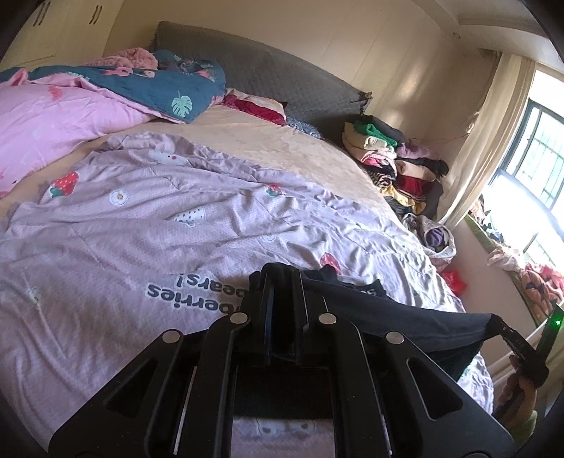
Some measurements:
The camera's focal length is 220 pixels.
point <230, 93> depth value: 1.374 metres.
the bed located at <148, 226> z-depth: 0.289 metres.
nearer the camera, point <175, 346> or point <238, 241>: Point <175, 346>.
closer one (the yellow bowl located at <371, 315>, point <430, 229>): Not found.
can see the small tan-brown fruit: No.
